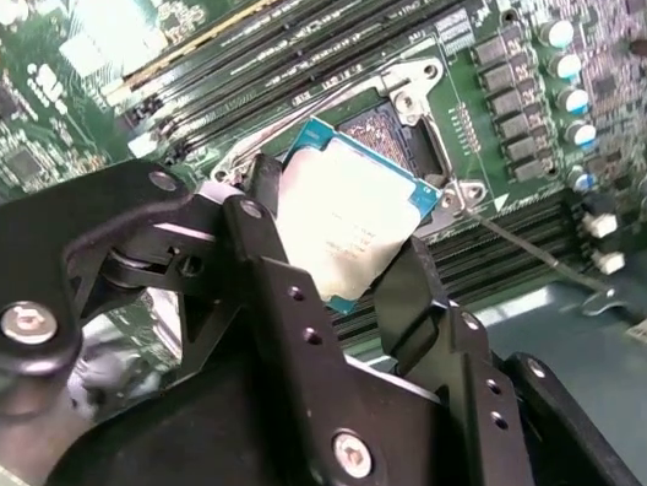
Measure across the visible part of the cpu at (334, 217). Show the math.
Physical size ≈ 4.2 cm
Endpoints: (280, 186), (395, 253)
Apparent size = sqrt((395 - 280)^2 + (253 - 186)^2) = 133 px
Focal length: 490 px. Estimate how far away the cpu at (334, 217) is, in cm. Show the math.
Distance from the camera = focal length * physical size / apparent size = 490 * 4.2 / 133 = 15.5 cm
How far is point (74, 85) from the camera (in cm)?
19.2
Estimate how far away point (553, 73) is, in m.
0.179
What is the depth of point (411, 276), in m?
0.145
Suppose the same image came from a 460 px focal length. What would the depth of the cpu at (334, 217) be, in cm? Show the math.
Distance from the camera = focal length * physical size / apparent size = 460 * 4.2 / 133 = 14.5 cm
